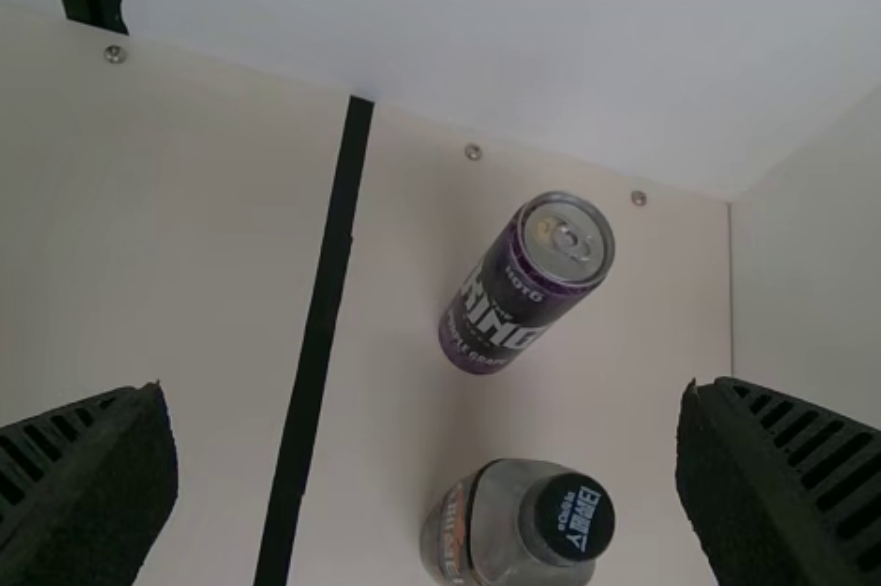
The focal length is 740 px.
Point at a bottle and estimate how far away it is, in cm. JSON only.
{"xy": [522, 528], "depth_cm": 32.0}
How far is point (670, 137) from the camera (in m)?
0.56
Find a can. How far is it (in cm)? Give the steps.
Pixel: (550, 257)
Edge pixels: (492, 247), (556, 321)
Apparent size = √((556 - 492)² + (321 - 247)²) = 98 px
Physical size ≈ 5.3 cm
Distance = focal length · physical size / apparent size = 740 · 5.3 / 98 = 40.0 cm
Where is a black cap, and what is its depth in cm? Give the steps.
Pixel: (572, 510)
Edge pixels: (573, 472), (573, 560)
Apparent size = 560 - 472 = 88 px
Physical size ≈ 3.7 cm
Distance = focal length · physical size / apparent size = 740 · 3.7 / 88 = 31.1 cm
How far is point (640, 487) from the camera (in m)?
0.52
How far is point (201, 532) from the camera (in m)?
0.42
